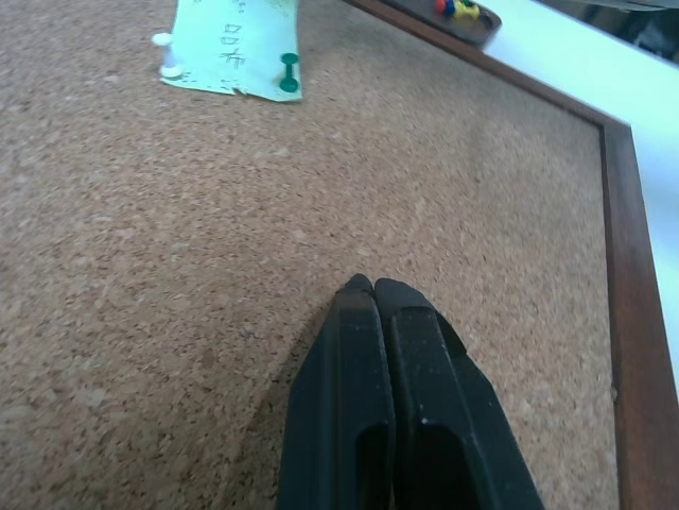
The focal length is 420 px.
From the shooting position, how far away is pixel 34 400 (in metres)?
0.073

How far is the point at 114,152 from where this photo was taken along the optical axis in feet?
0.377

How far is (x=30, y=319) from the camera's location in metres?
0.081

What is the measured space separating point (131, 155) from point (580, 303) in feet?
0.469

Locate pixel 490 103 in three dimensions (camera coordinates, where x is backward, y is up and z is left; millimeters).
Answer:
(-208, 78, -76)

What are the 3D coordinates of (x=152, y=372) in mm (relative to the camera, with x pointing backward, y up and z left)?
(-82, -22, 37)

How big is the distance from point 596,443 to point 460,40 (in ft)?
0.798

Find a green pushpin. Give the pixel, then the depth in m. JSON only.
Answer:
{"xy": [290, 72], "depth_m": 0.164}

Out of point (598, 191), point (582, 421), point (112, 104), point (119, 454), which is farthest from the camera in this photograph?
point (598, 191)

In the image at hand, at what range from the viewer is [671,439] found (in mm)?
106

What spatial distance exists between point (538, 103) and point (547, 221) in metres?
0.106

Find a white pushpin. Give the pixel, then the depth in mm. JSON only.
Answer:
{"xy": [164, 48], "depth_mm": 155}

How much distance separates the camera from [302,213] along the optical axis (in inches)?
4.77

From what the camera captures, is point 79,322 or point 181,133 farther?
point 181,133

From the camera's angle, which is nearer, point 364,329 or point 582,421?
point 364,329

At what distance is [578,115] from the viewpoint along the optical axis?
23.0 centimetres

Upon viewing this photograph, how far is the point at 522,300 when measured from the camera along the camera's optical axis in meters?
0.125

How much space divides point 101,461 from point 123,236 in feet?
0.165

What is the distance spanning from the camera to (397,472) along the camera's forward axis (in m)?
0.060
